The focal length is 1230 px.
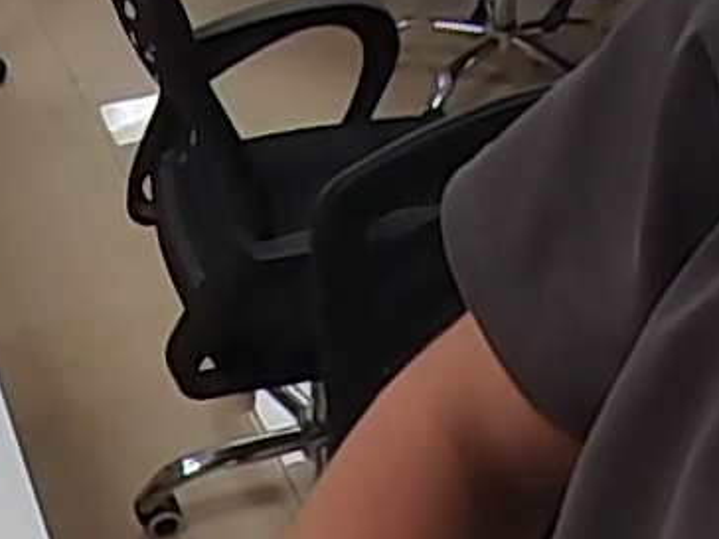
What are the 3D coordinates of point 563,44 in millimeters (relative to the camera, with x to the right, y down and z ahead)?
(407, -461, 2555)

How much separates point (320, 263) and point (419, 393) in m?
0.47

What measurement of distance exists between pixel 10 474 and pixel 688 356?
0.69m

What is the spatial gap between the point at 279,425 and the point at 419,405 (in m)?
1.40

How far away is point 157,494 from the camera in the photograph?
1704 mm

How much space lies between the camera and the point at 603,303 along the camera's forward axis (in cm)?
36.8

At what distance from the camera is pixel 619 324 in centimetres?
36.4

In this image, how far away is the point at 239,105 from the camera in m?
1.59

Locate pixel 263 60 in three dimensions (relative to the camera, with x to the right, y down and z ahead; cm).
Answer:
(-12.8, -27.5, 159.5)

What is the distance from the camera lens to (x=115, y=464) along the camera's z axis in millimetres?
1807

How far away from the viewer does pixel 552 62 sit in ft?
8.39

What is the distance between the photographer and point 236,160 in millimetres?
1555

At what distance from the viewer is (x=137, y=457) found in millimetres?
1828

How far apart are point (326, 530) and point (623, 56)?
200mm

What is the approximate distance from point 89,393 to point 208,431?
0.629 feet

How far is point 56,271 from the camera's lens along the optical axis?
2.01 metres

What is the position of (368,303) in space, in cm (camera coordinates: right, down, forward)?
(0.4, 2.5, 95.1)
